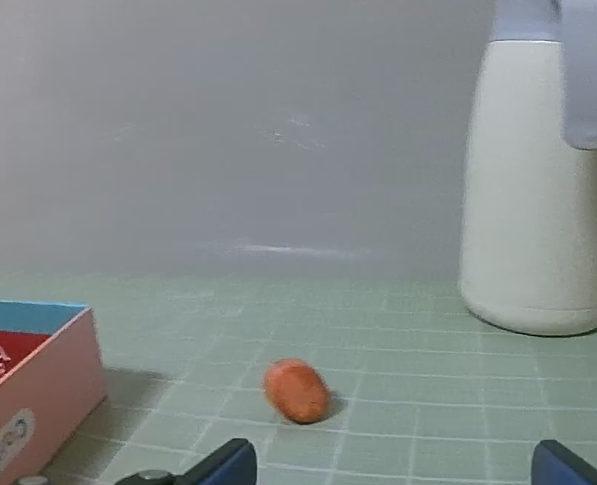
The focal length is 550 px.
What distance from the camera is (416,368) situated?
1.092 feet

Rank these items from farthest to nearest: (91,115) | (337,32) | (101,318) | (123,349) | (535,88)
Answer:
(91,115)
(337,32)
(101,318)
(123,349)
(535,88)

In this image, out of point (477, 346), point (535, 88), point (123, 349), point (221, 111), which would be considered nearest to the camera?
point (535, 88)

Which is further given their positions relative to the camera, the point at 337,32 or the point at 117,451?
the point at 337,32

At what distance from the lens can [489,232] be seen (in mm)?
371

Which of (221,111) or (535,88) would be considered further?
(221,111)

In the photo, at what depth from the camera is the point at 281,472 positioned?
0.796 ft

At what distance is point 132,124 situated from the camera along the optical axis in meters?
0.571

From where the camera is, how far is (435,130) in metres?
0.481

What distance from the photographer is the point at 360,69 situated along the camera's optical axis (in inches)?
19.26

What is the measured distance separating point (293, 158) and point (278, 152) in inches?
0.66

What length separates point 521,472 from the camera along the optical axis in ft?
0.739

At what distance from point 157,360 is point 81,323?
83 millimetres

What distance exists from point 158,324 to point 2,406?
20.7 cm

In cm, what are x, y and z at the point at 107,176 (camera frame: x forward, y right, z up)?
(59.4, -21.6, 7.8)

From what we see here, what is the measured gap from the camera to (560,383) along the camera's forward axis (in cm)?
29.9

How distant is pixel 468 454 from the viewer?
0.244 meters

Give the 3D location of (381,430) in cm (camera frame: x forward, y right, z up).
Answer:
(27.0, 4.1, -9.7)

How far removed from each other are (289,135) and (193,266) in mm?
173

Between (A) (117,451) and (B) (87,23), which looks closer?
(A) (117,451)

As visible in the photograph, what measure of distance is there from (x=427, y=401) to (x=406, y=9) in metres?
0.349

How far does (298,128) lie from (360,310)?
19.1 cm

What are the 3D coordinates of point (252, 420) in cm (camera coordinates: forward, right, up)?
(28.9, -2.7, -9.5)
